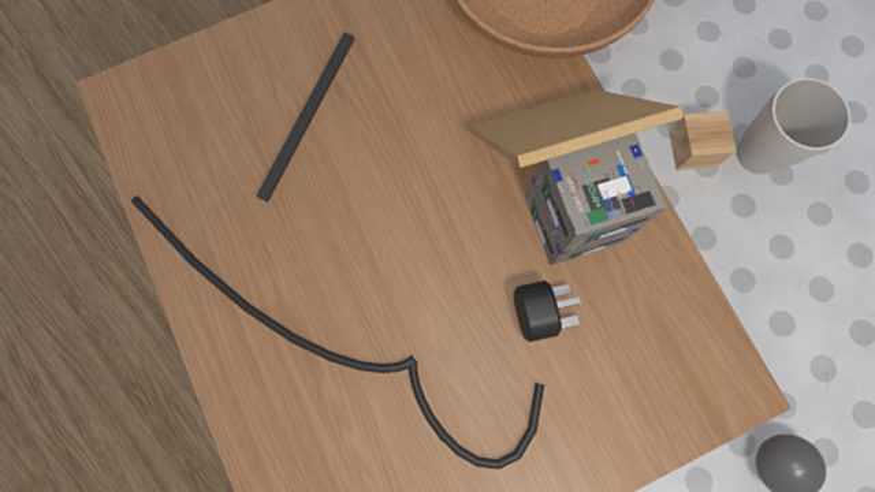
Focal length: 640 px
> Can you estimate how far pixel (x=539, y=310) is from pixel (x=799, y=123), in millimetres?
231 millimeters
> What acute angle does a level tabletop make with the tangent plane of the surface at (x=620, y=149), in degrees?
0 deg
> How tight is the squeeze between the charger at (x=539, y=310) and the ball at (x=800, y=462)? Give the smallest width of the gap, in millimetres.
137 millimeters
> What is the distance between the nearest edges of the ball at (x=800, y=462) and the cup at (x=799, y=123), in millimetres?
178 millimeters
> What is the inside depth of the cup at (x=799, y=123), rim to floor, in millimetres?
68 millimeters
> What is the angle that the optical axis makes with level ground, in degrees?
77 deg
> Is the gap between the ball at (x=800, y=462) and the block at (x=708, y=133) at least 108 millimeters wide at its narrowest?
Yep
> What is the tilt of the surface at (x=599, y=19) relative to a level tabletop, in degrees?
30 deg
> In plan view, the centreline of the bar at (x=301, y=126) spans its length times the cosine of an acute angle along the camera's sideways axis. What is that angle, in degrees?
66 deg
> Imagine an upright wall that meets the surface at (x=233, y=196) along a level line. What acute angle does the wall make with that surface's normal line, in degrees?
0 deg
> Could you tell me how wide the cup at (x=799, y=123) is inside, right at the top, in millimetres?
46 millimeters
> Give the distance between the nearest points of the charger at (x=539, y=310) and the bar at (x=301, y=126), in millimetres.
187 millimeters
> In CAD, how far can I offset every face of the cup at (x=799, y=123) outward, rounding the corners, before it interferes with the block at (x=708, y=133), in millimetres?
11 millimeters
